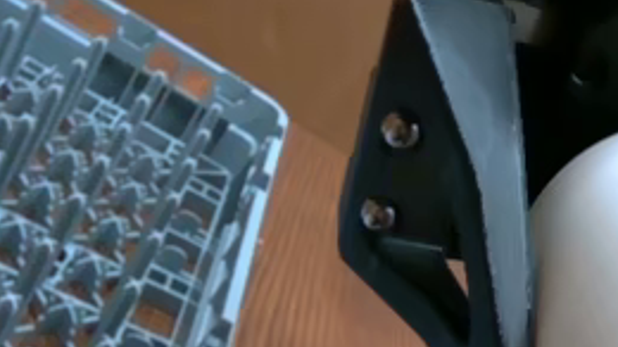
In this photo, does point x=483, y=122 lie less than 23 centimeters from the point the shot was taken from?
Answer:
Yes.
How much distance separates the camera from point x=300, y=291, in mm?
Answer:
Roughly 718 millimeters.
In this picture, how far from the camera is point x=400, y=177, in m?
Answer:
Roughly 0.158 meters.
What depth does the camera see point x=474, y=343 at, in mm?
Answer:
Roughly 119 millimeters.
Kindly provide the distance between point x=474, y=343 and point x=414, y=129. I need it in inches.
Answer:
Roughly 1.8 inches.
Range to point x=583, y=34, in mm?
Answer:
Roughly 159 millimeters.
